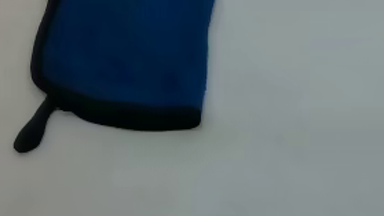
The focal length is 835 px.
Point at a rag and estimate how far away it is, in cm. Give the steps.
Location: (125, 47)
Edge pixels: (32, 57), (207, 76)
Size in pixels = √((207 - 32)² + (76 - 57)²) = 176 px
True size ≈ 11.5 cm
Depth = focal length · true size / size in pixels = 835 · 11.5 / 176 = 54.6 cm
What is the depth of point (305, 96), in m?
0.558
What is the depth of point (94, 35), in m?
0.563
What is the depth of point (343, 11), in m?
0.595
